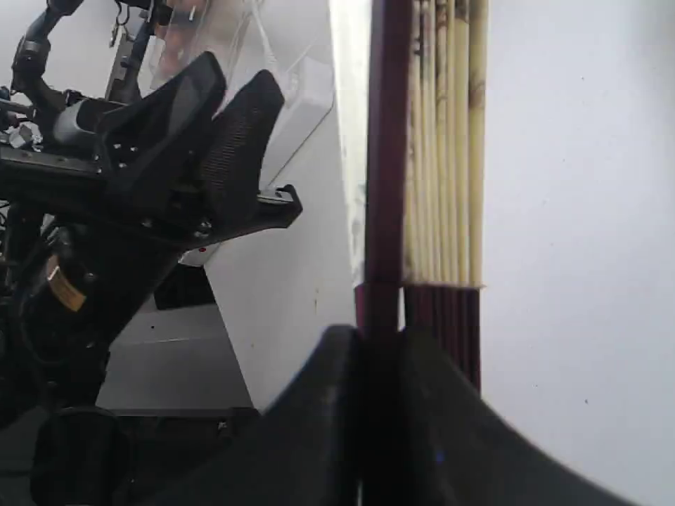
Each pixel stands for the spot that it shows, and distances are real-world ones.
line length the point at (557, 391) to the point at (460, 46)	22.8 centimetres
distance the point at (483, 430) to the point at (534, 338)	25.6 centimetres
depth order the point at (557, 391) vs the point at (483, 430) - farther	The point at (557, 391)
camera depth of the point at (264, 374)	64.6 centimetres
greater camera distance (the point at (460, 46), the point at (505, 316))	The point at (505, 316)
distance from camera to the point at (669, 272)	25.8 centimetres
